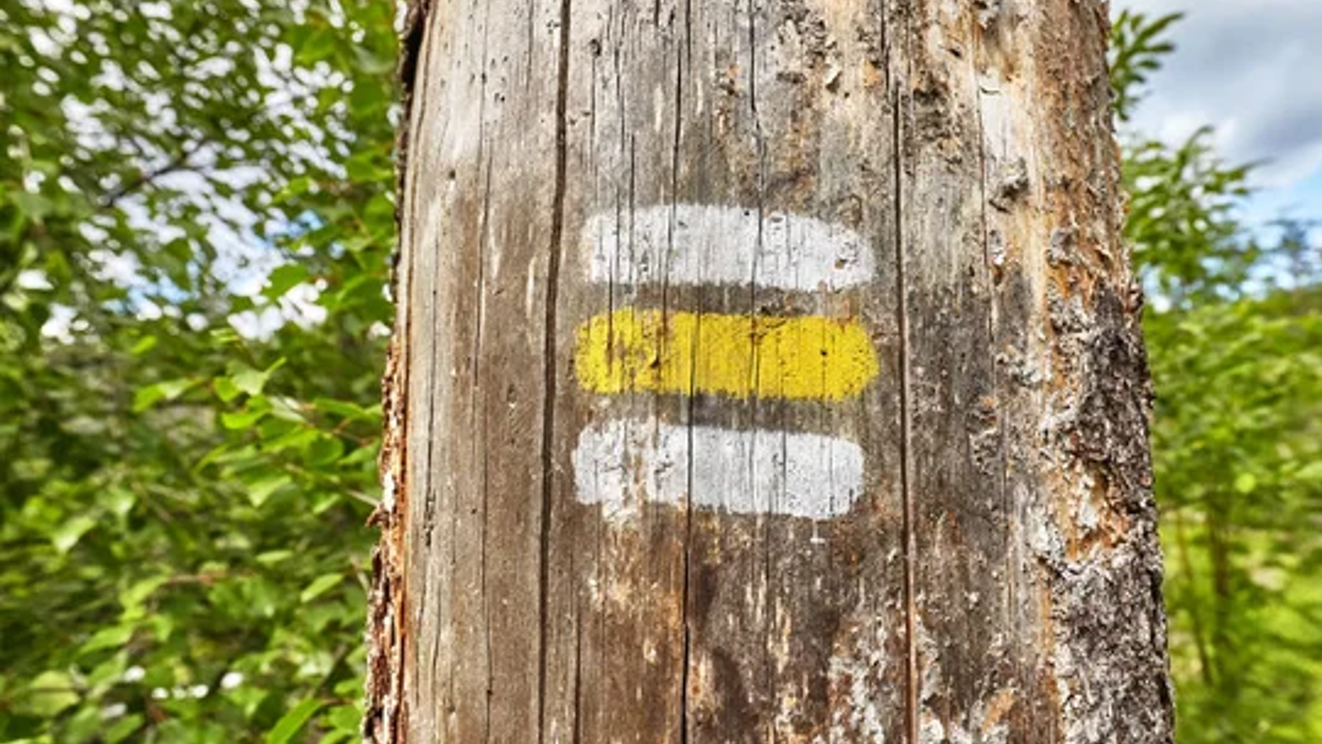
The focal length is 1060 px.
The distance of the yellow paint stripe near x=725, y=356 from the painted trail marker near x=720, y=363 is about 0.3 cm.
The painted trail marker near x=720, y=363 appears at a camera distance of 35.1 cm.
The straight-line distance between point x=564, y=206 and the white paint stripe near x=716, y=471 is 10.8 cm.
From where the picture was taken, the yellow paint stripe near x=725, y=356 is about 35.2 cm away.
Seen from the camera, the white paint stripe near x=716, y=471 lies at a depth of 34.5 cm.
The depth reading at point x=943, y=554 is 34.6 cm.
